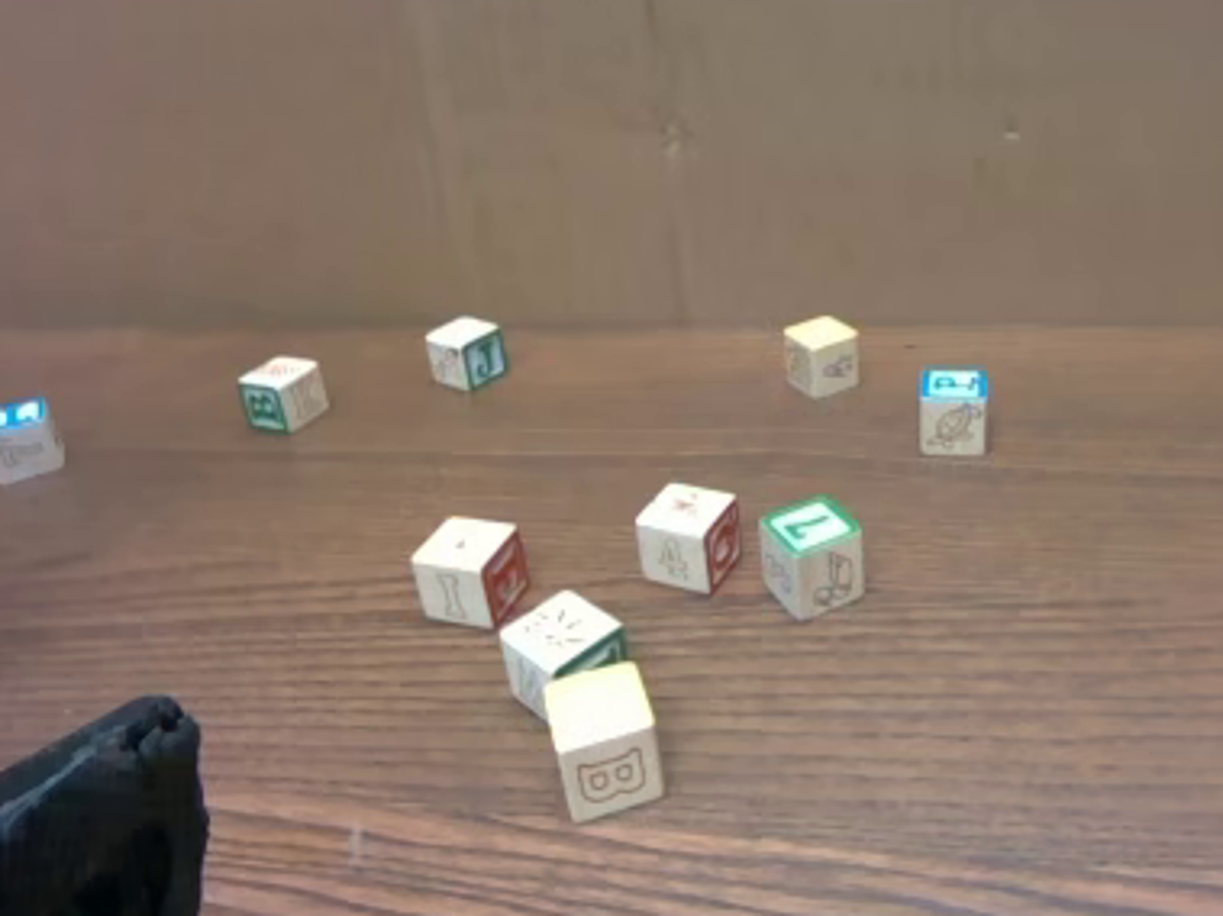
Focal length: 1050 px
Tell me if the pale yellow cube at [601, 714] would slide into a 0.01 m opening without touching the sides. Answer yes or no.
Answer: No.
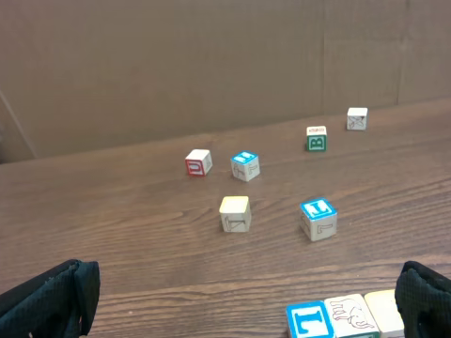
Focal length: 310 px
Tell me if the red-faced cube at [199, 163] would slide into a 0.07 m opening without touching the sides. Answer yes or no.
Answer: Yes.
